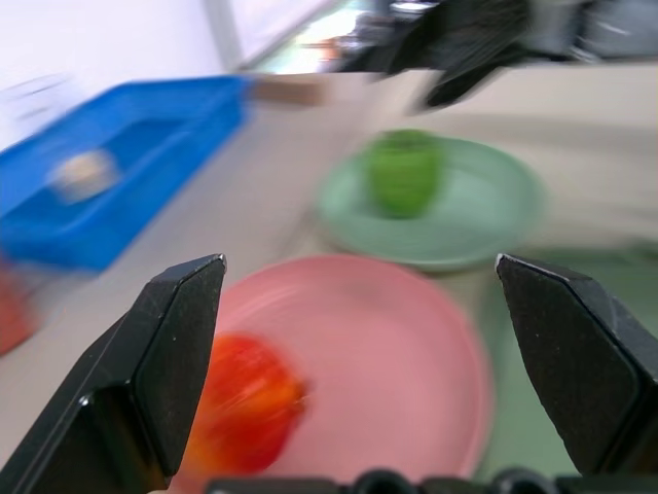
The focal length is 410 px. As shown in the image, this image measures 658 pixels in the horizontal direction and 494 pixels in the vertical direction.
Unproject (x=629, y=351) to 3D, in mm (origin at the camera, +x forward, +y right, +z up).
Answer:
(61, 46, -16)

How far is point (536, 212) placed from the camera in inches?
12.20

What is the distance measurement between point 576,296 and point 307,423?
191 mm

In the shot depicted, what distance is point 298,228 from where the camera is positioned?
0.384m

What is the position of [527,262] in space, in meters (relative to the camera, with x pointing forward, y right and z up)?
(0.088, 0.044, -0.003)

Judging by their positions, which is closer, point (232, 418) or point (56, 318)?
point (232, 418)

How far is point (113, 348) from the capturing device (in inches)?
2.50

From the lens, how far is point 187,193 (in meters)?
0.467

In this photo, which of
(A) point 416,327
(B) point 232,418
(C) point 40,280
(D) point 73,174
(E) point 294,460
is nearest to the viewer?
(B) point 232,418

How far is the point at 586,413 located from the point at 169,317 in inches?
2.88

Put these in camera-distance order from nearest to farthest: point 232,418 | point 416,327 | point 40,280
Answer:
point 232,418 < point 416,327 < point 40,280

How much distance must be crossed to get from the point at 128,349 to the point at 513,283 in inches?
3.20

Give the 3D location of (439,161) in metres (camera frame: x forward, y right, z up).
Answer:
(0.338, 0.092, 0.073)

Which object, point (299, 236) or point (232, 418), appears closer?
point (232, 418)

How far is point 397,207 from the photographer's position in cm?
34.9

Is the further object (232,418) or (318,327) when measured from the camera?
(318,327)

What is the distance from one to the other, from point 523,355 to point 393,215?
0.917ft

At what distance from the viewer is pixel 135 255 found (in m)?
0.394

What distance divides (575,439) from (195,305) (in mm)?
76

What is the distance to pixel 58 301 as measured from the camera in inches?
14.23

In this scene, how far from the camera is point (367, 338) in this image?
0.881ft

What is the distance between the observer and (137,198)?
403 millimetres

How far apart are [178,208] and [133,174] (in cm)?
6.5
